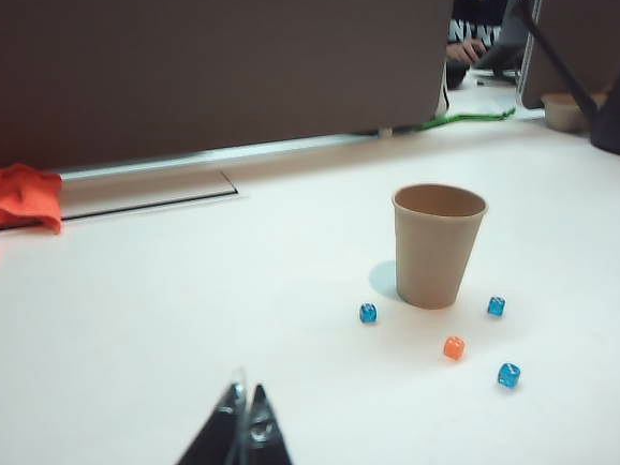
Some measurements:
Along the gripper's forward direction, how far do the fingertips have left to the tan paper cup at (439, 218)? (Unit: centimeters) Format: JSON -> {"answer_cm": 26.3}
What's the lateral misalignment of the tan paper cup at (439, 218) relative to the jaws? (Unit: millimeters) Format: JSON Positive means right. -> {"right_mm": 120}
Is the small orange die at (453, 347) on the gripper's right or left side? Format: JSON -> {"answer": "right"}
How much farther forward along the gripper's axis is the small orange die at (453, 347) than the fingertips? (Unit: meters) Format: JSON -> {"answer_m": 0.205}
